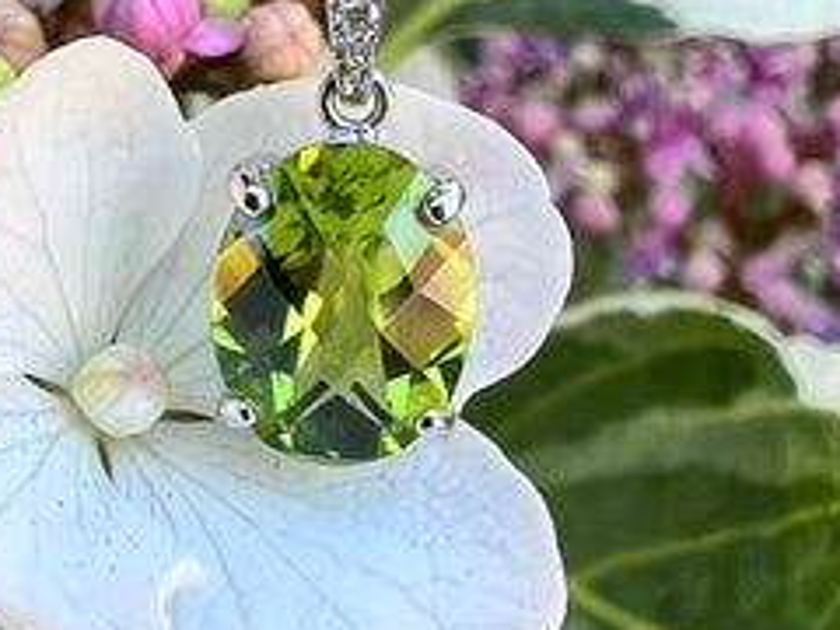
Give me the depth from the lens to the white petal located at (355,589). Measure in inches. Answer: Roughly 4.0 inches.
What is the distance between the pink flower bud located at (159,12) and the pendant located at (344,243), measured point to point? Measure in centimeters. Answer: Roughly 1.0 centimeters.
